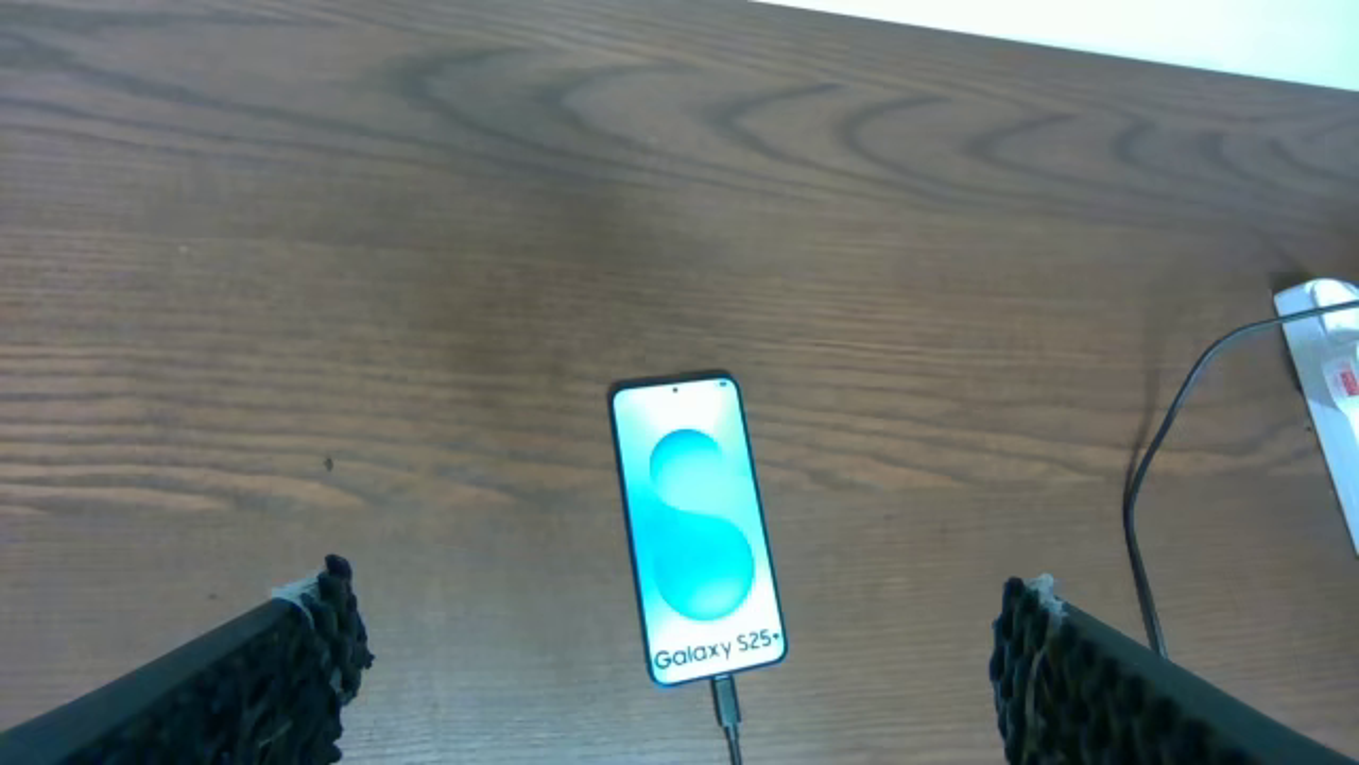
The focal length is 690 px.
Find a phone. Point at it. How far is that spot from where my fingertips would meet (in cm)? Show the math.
Where the fingertips would meet: at (678, 627), depth ≈ 9.5 cm
Phone: at (706, 583), depth ≈ 36.2 cm
Forward = object depth − fingertip depth = 36.2 − 9.5 = 26.7 cm
Right of the fingertips ≈ 1.2 cm
Down from the fingertips ≈ 7.1 cm
Straight-line distance = √(forward² + right² + down²) = √(26.7² + 1.2² + 7.1²) = 27.7 cm
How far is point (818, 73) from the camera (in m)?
0.487
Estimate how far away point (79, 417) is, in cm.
32.4
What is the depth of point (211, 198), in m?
0.366
